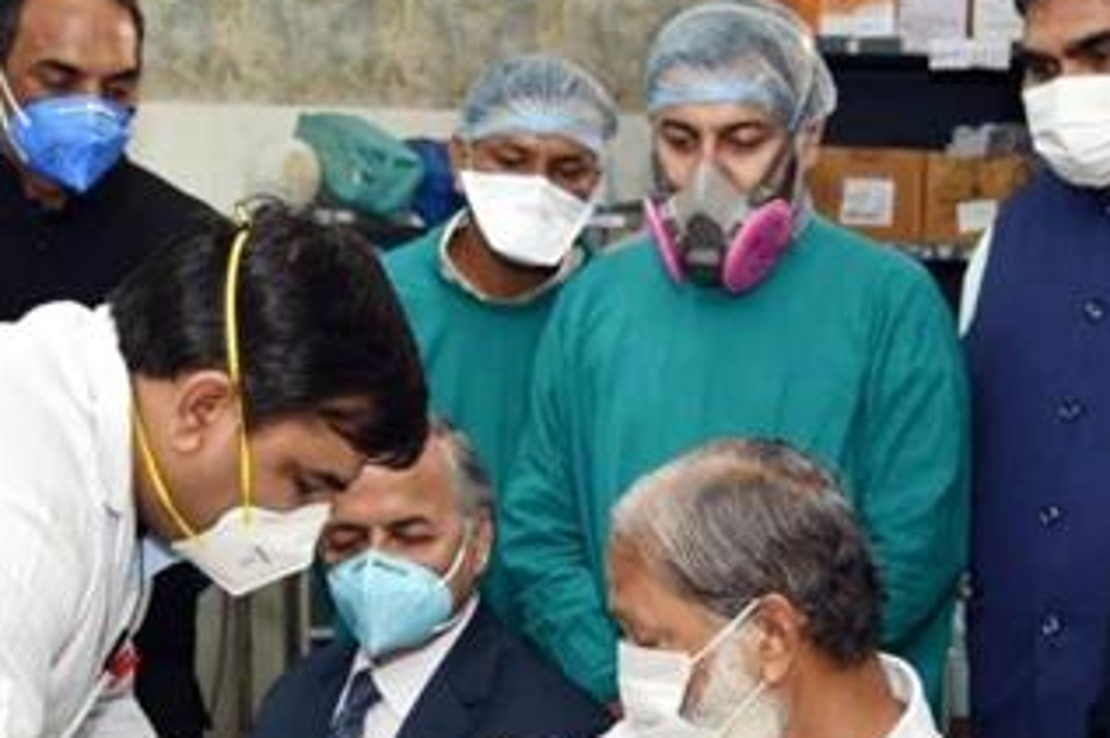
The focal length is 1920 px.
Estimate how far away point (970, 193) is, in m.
3.98
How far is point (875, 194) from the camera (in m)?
3.98
